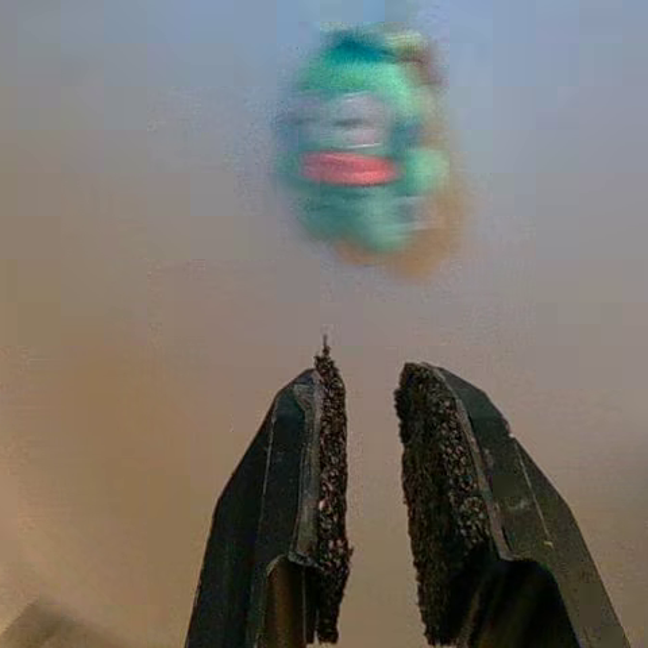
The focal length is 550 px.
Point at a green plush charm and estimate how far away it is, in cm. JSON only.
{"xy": [361, 169], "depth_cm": 24.4}
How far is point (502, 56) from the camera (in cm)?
20.4
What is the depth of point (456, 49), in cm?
20.8
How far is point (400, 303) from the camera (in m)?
0.273
